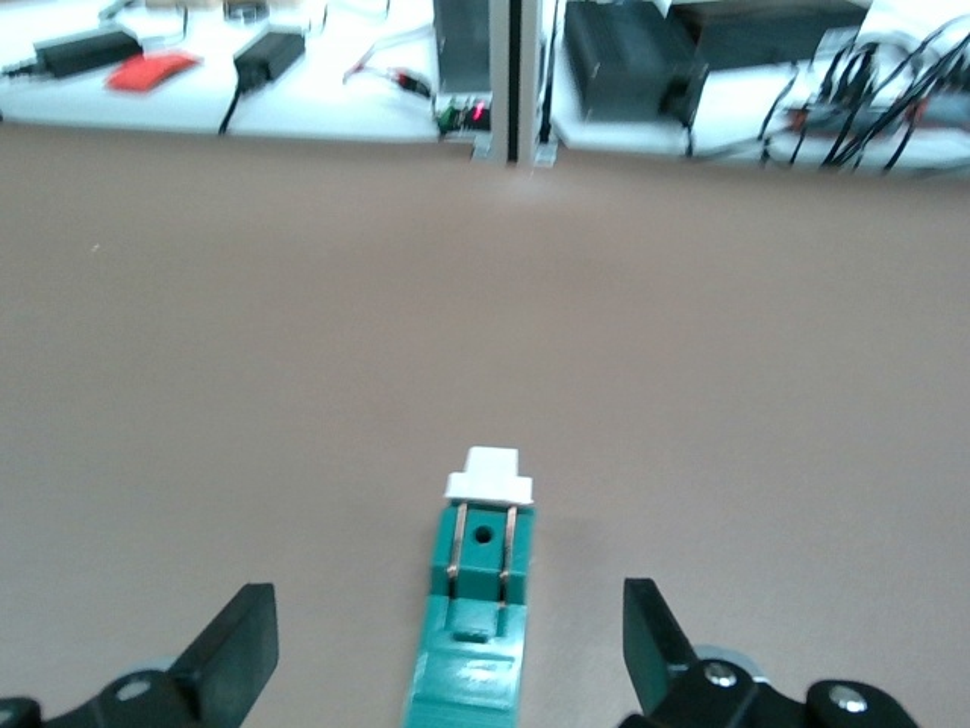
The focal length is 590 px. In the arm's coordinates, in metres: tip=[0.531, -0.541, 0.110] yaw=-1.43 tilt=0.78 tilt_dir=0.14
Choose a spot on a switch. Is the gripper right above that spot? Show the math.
Switch: pixel (478, 608)
Spot straight below the gripper: (465, 664)
Error right in the picture ≈ 0.005 m
Error up in the picture ≈ 0.021 m
Picture right, in the arm's axes = (cos(yaw), sin(yaw)) = (cos(-1.43), sin(-1.43)) = (0.140, -0.990)
Picture up, in the arm's axes = (-sin(yaw), cos(yaw)) = (0.990, 0.140)
Move = error right × picture right + error up × picture up = 0.005 × (0.140, -0.990) + 0.021 × (0.990, 0.140) = (0.021, -0.002) m
New position = tip + move = (0.531, -0.541) + (0.021, -0.002) = (0.552, -0.543) m
Length of the move = √(0.021² + (-0.002)²) = 0.021 m
Lined up (within 0.02 m)? 0.021 ≥ 0.02, so no
